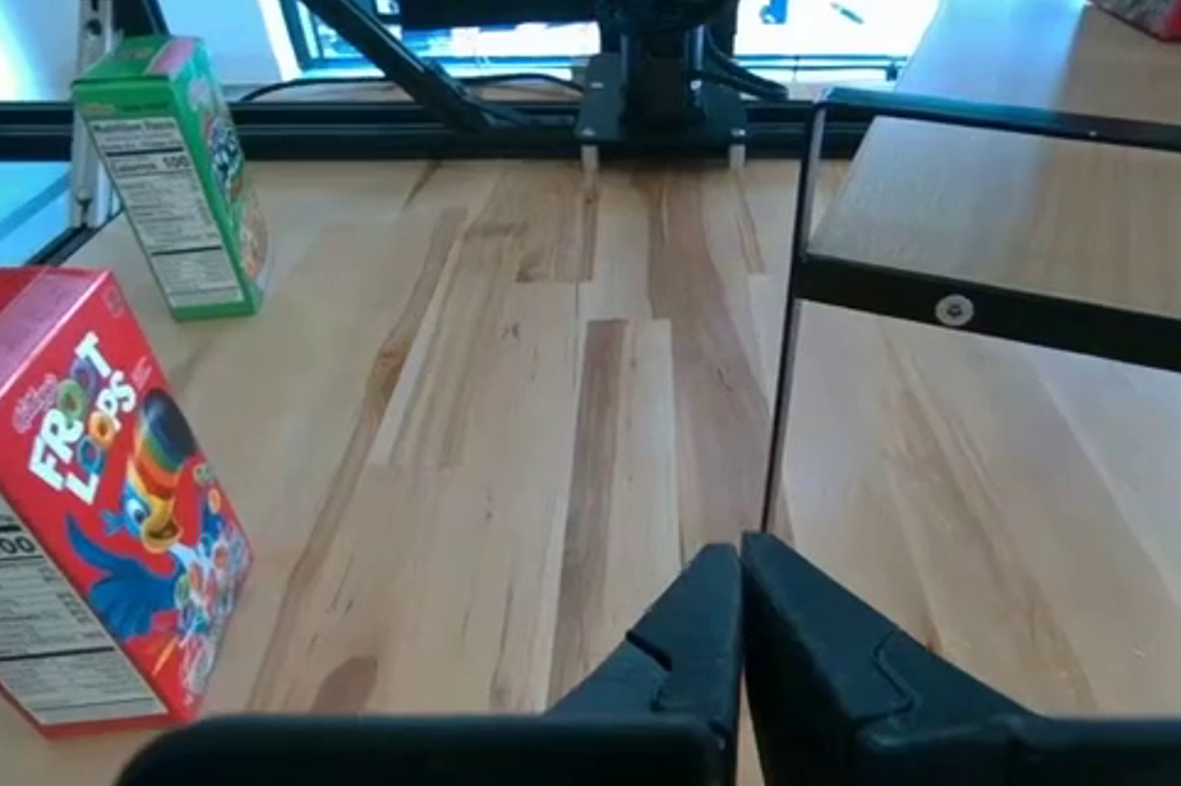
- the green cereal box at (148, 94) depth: 0.348 meters
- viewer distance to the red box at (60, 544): 0.193 meters
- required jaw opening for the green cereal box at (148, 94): 0.064 meters
